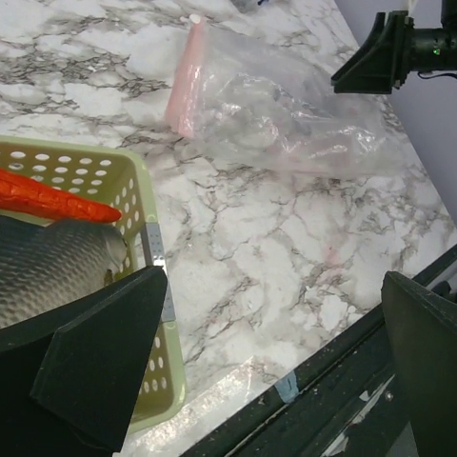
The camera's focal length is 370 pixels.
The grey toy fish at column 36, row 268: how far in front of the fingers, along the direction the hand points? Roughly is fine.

4 cm.

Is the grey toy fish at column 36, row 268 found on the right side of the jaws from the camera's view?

No.

